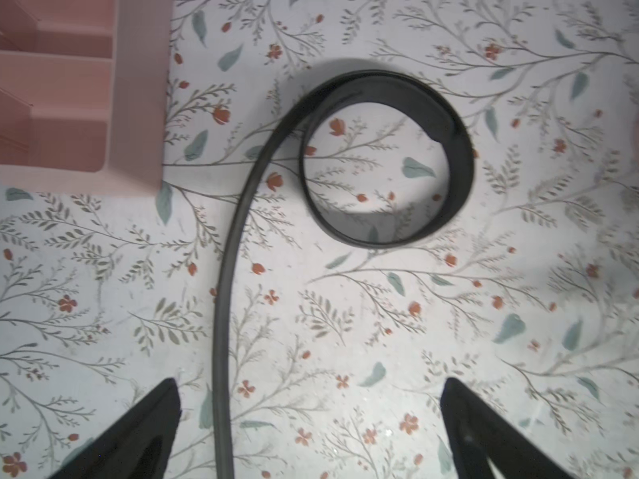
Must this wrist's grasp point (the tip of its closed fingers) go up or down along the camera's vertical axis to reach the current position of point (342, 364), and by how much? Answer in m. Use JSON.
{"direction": "down", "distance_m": 0.052}

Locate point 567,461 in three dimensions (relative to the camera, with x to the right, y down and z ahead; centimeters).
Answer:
(22.1, 18.6, 24.9)

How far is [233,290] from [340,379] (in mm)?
119

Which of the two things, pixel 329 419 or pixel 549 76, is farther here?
pixel 549 76

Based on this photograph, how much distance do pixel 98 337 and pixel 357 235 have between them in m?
0.238

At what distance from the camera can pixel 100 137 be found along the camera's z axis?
22.9 cm

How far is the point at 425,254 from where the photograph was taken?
24.9 centimetres

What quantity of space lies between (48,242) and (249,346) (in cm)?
19.2

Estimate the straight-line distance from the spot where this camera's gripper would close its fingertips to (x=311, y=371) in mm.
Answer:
150

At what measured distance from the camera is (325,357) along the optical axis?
23.6 cm

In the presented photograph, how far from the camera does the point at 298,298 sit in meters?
0.237

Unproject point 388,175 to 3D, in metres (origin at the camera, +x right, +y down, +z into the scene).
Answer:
(0.063, -0.055, 0.250)

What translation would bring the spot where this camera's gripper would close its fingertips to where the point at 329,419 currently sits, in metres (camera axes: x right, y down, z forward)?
(0.012, 0.095, 0.138)

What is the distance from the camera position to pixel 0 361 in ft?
0.699

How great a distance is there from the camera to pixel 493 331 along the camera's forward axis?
9.85 inches

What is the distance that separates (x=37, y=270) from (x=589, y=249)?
49.6cm

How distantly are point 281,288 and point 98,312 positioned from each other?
6.19 inches

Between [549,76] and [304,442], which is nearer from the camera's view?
[304,442]

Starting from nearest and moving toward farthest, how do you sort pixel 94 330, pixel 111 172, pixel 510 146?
pixel 111 172 → pixel 94 330 → pixel 510 146

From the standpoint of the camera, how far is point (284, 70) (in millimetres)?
247

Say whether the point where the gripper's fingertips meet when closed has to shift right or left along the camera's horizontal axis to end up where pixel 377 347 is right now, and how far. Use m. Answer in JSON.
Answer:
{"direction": "right", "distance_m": 0.054}

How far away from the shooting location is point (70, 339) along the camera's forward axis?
219mm

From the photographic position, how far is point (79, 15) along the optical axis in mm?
227

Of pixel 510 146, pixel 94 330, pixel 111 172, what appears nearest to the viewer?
pixel 111 172

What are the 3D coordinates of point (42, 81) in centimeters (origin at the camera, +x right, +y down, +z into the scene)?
(-20.9, -11.1, 19.3)

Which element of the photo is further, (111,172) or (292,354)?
(292,354)

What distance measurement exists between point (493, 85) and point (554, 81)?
6.2cm
